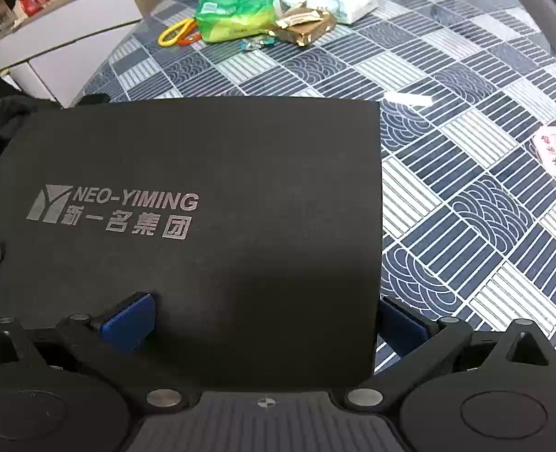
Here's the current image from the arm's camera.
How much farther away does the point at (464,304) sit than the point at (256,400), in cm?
Approx. 19.8cm.

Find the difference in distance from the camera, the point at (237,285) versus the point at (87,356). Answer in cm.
Approx. 7.4cm.

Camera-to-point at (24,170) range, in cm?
Approx. 20.0cm.

